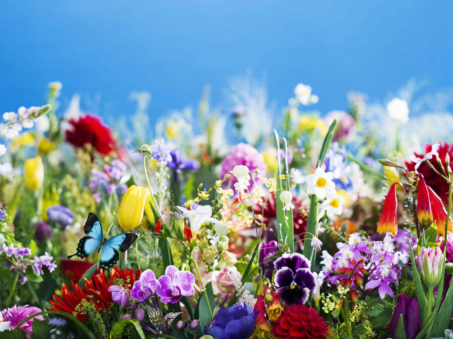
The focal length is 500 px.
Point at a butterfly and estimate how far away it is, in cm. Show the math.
Position in the image: (104, 243)
Opposite edges: (82, 237), (125, 250)
Size in the image = sqrt((125 - 82)**2 + (250 - 237)**2) = 45 px
Real size ~ 5.9 cm
Distance = focal length * real size / size in the image = 500 * 5.9 / 45 = 65.6 cm
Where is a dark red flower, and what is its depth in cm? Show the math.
Position in the image: (93, 293)
Opposite edges: (50, 309), (140, 272)
Size in the image = sqrt((140 - 50)**2 + (309 - 272)**2) = 97 px
Real size ~ 12.8 cm
Distance = focal length * real size / size in the image = 500 * 12.8 / 97 = 66.0 cm
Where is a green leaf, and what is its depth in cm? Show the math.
Position in the image: (278, 191)
Opposite edges: (275, 130), (282, 240)
Size in the image = sqrt((282 - 275)**2 + (240 - 130)**2) = 110 px
Real size ~ 16.0 cm
Distance = focal length * real size / size in the image = 500 * 16.0 / 110 = 72.7 cm
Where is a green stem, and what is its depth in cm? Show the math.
Position in the image: (201, 283)
Opposite edges: (190, 256), (213, 316)
Size in the image = sqrt((213 - 190)**2 + (316 - 256)**2) = 64 px
Real size ~ 8.3 cm
Distance = focal length * real size / size in the image = 500 * 8.3 / 64 = 64.8 cm
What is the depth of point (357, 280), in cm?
65.8
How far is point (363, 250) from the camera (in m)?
0.673
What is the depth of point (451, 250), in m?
0.704
